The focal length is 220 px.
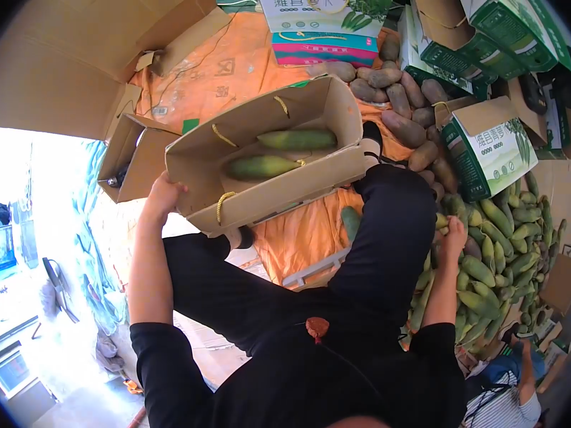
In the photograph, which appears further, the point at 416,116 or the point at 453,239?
the point at 416,116

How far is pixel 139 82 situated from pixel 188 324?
116.5 cm

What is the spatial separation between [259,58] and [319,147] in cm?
45.7

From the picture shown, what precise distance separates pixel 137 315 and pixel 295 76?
0.816 metres

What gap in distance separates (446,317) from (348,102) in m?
0.483

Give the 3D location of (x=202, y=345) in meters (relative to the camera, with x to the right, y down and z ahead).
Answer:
(-0.402, 0.634, 0.860)

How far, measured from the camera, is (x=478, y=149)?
0.415 m

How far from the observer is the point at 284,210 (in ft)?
2.361

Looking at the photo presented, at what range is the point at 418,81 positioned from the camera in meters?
0.547

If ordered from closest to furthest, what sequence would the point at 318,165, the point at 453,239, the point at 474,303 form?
1. the point at 318,165
2. the point at 453,239
3. the point at 474,303

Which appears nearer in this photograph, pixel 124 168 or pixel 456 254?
pixel 456 254

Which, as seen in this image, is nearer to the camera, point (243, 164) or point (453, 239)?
point (453, 239)

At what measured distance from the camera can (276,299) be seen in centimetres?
44.1

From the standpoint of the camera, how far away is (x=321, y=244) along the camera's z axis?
0.735 metres

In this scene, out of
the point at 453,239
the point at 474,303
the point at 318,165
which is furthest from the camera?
the point at 474,303

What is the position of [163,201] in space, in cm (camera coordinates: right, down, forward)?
(-20.3, -2.0, 32.4)

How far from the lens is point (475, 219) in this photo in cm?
55.8

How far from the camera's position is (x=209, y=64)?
701 millimetres

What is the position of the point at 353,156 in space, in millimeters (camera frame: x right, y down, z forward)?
(118, -100, 359)

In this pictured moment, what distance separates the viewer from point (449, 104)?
511 millimetres

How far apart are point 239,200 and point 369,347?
1.293 ft

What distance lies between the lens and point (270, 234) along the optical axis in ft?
2.435

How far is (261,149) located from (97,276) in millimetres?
1248
